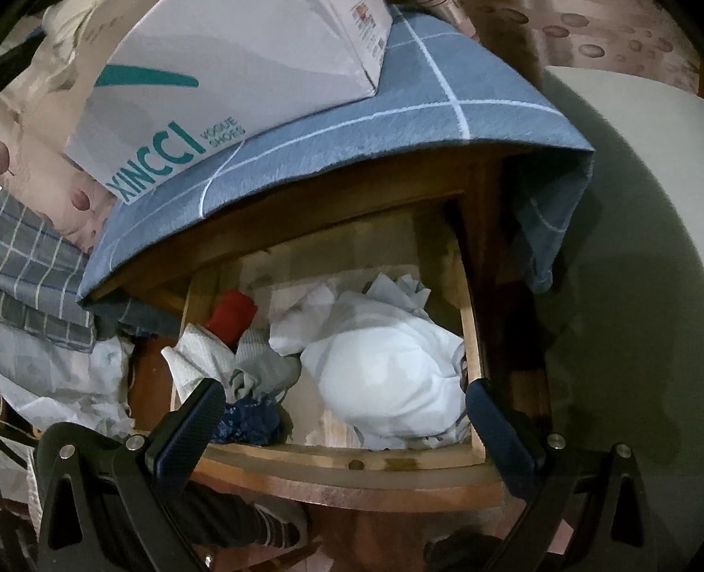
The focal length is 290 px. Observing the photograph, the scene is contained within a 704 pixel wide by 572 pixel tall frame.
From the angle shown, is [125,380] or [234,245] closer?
[234,245]

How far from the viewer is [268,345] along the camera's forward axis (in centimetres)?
31.6

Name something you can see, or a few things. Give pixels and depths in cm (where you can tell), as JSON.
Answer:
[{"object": "blue checked cloth", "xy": [393, 117], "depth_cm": 10.3}, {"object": "white shoe box", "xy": [236, 61]}, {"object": "wooden drawer", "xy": [347, 465], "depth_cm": 19.9}]

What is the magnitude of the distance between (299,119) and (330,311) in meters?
0.20

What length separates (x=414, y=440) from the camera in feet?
0.79

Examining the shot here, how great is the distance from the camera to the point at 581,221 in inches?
7.25

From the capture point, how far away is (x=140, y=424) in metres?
0.78

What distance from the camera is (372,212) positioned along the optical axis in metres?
0.20

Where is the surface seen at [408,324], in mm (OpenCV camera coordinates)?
(52, 35, 258)

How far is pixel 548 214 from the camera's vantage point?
135mm

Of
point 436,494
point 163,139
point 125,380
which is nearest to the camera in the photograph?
point 436,494

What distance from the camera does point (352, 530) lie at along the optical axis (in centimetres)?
41.4

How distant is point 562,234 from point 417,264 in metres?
0.20

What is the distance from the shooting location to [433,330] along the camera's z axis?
9.23 inches

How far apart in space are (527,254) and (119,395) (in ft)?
4.33

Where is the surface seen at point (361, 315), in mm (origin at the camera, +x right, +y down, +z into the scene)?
(10, 30, 287)

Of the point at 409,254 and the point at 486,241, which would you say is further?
the point at 409,254

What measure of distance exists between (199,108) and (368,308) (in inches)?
9.05
